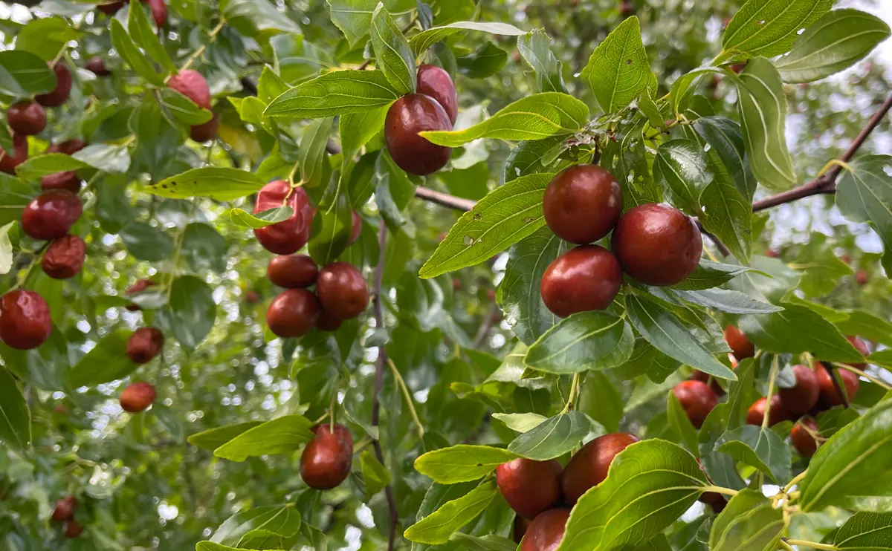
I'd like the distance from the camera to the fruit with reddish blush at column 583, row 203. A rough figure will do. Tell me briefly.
Approximately 284 mm.
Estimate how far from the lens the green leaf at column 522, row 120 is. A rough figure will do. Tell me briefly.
280 mm or so.
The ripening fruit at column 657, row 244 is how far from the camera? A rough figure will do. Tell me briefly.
Estimated at 277 mm.
